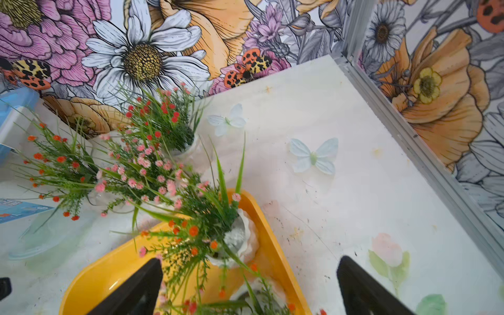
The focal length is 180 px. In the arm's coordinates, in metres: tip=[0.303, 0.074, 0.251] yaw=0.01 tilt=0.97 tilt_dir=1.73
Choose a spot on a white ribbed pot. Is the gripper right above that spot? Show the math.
White ribbed pot: at (240, 239)
Spot straight below the gripper: (275, 266)
Offset right in the image ≈ -0.048 m
Offset up in the image ≈ 0.032 m
Image right, in the arm's axes = (cos(yaw), sin(yaw)) = (cos(0.01), sin(0.01)) = (1.000, 0.010)
Image up, in the arm's axes = (-sin(yaw), cos(yaw)) = (-0.010, 1.000)
Move = offset right × image right + offset up × image up = -0.048 × (1.000, 0.010) + 0.032 × (-0.010, 1.000) = (-0.048, 0.032) m
Goal = tip + move = (0.303, 0.074) + (-0.048, 0.032) = (0.255, 0.106) m
Distance to move = √((-0.048)² + 0.032²) = 0.058 m
Lined up (within 0.02 m)? 0.058 ≥ 0.02, so no
